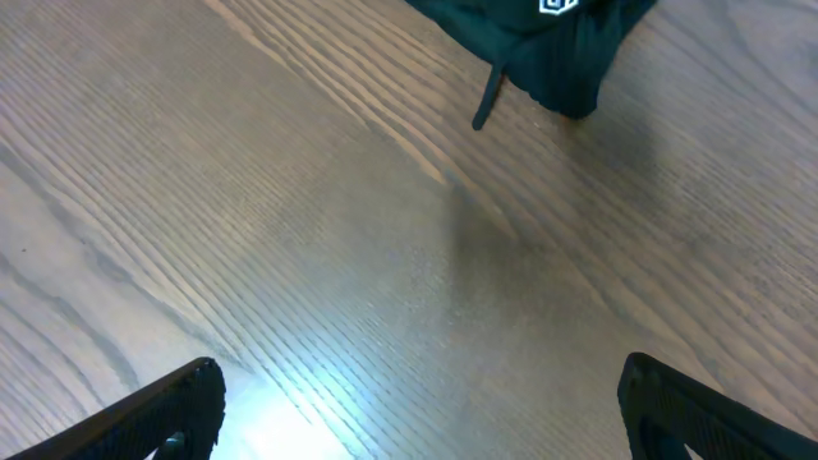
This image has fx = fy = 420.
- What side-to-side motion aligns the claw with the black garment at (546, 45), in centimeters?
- right: 8.3 centimeters
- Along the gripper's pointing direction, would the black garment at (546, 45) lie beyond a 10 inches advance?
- no
